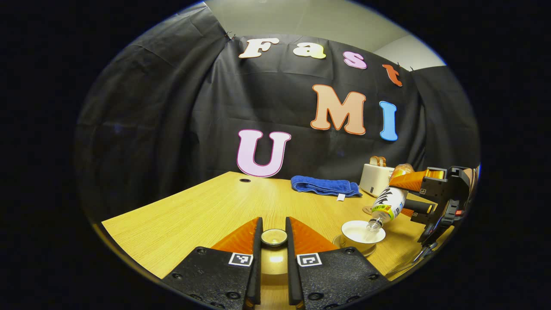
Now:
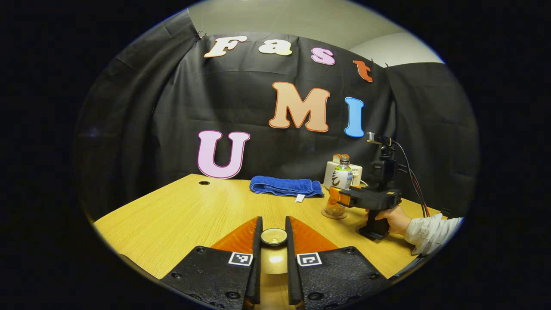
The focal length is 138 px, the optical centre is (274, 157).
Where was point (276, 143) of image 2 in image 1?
[316, 144]
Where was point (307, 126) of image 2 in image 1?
[346, 128]
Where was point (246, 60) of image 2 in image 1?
[283, 62]
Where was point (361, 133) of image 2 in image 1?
[395, 137]
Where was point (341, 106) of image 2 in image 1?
[376, 109]
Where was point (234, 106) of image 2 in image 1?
[275, 106]
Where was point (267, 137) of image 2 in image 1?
[307, 137]
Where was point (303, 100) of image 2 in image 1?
[341, 103]
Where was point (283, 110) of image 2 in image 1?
[324, 112]
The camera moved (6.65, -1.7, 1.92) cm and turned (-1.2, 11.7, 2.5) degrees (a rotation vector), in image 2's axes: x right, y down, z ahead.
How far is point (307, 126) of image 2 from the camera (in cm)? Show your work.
Match in image 1: (346, 128)
Lens distortion: too large to triangulate
Estimated depth ≈ 72.9 cm
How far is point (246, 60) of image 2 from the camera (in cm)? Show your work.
Match in image 1: (283, 62)
Lens distortion: too large to triangulate
Estimated depth ≈ 67.9 cm
